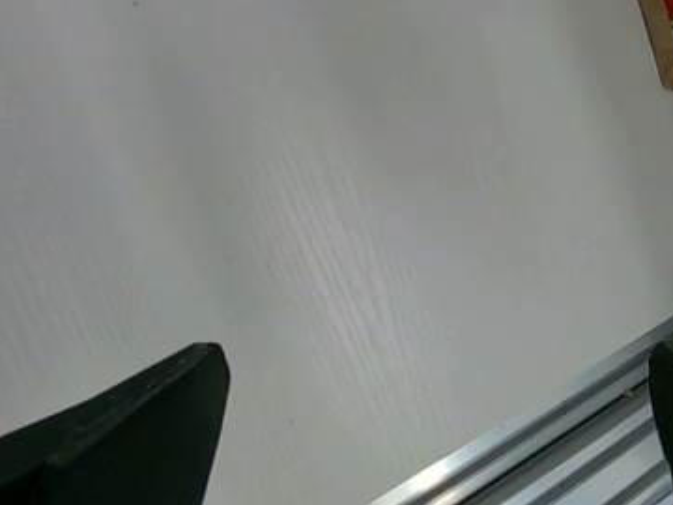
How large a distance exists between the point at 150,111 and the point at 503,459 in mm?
256

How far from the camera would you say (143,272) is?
322mm

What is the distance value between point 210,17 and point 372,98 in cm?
8.4

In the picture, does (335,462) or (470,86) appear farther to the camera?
(470,86)

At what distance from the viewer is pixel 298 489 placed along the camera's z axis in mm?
346

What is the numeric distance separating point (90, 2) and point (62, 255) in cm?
10.5

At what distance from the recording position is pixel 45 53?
0.310 meters

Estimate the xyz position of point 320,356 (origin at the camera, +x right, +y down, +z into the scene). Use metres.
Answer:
(-0.007, 0.050, 0.352)

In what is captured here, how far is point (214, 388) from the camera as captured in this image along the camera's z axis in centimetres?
14.8

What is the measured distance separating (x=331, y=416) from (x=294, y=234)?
0.089 m

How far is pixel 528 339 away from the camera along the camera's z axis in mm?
399

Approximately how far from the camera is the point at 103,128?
31.8cm

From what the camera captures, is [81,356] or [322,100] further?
[322,100]

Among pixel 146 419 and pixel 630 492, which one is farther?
pixel 630 492

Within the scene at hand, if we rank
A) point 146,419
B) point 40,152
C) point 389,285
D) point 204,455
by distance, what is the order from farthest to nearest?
1. point 389,285
2. point 40,152
3. point 204,455
4. point 146,419

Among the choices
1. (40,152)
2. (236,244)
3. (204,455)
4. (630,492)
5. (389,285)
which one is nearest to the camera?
(204,455)

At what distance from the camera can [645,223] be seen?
434mm

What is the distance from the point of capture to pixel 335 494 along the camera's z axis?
0.354m

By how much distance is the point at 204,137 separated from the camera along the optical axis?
0.333 meters

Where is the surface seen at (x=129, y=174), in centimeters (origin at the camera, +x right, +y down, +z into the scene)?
(-8.6, -3.3, 32.1)

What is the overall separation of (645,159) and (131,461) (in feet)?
1.318

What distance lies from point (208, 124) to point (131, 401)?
0.232 m

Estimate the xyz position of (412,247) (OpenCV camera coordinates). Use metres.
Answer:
(0.039, -0.002, 0.371)
